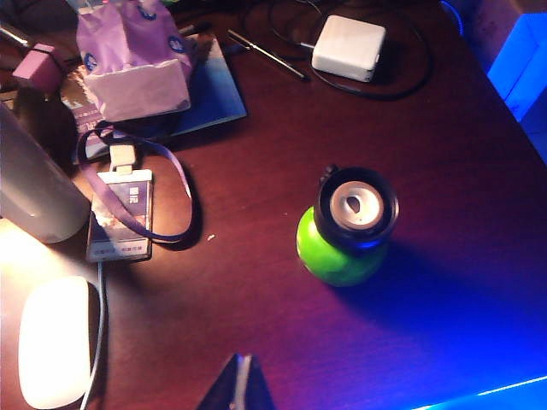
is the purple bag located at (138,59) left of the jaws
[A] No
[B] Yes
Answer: B
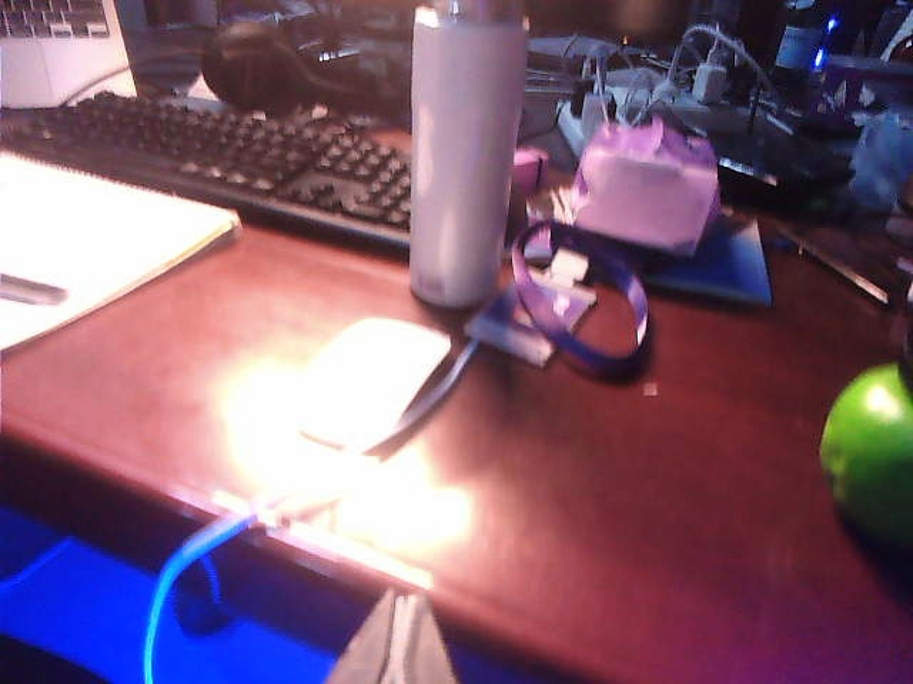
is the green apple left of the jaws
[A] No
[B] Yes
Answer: A
